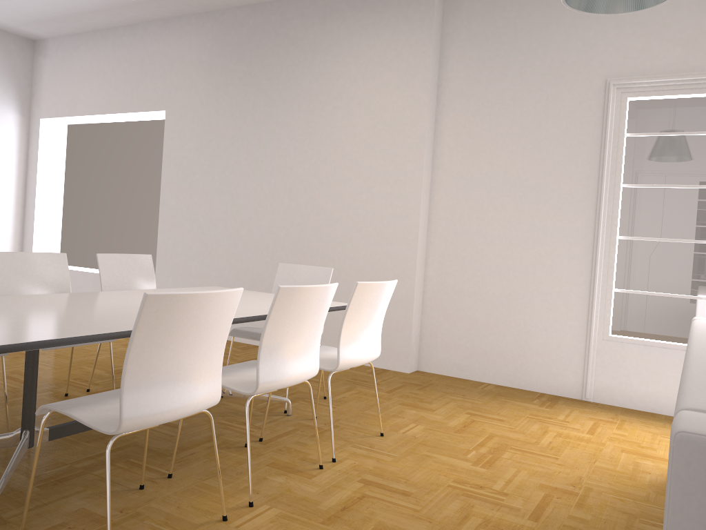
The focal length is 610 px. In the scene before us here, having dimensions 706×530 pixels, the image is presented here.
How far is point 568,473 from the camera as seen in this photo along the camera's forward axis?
10.4ft

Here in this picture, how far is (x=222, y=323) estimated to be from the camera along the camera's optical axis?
229 centimetres

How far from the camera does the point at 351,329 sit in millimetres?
3216

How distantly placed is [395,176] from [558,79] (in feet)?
5.12

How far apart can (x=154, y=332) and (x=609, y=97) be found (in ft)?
13.3

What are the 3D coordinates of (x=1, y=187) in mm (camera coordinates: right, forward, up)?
(-4559, 7933, 840)

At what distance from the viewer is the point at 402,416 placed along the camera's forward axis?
4029 mm

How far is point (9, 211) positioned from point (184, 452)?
6.33 meters

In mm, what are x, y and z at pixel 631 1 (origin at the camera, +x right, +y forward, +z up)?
(1256, 2754, 1127)

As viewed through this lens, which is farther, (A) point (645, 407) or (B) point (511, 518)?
(A) point (645, 407)

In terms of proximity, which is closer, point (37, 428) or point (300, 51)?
point (37, 428)

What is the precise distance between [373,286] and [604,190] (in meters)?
2.50

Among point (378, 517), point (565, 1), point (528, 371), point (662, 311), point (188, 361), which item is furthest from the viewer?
point (528, 371)

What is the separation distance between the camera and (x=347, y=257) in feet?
18.7

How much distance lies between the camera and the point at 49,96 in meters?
7.98

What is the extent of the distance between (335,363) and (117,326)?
49.3 inches

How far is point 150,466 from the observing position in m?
2.91

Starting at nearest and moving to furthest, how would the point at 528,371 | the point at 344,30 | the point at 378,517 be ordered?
the point at 378,517
the point at 528,371
the point at 344,30

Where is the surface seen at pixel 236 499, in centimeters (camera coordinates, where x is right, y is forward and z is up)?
(-50, 261, -105)

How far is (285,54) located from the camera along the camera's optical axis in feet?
20.0

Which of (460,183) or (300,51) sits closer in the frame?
(460,183)

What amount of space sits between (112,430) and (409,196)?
12.4 ft

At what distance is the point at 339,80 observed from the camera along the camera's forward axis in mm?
5783
